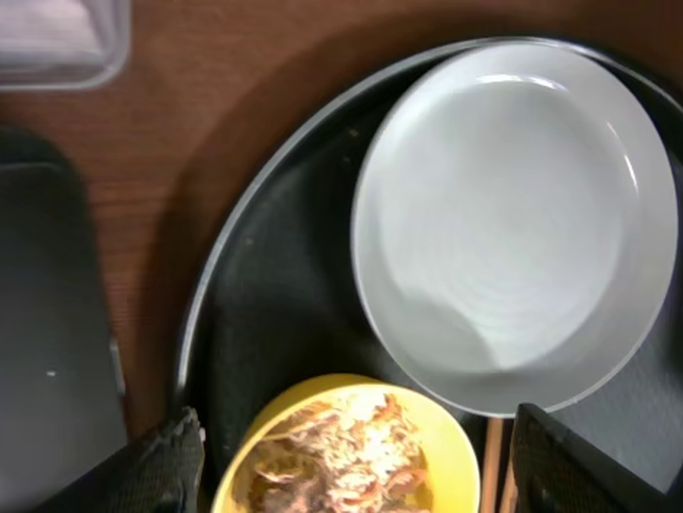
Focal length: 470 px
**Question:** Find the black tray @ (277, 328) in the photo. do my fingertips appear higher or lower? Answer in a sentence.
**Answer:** In the photo, the fingertips appear lower than the black tray @ (277, 328).

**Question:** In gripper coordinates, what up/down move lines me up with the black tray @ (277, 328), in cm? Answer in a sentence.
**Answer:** Move 6.0 cm down.

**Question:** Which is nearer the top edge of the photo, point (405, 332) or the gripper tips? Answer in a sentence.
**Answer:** Point (405, 332) is closer to the top edge than the gripper tips.

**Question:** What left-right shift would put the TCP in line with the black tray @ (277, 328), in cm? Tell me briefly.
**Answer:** Roughly 4.1 cm left.

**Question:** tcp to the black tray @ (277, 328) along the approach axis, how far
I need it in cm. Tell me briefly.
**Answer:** Approx. 12.5 cm.

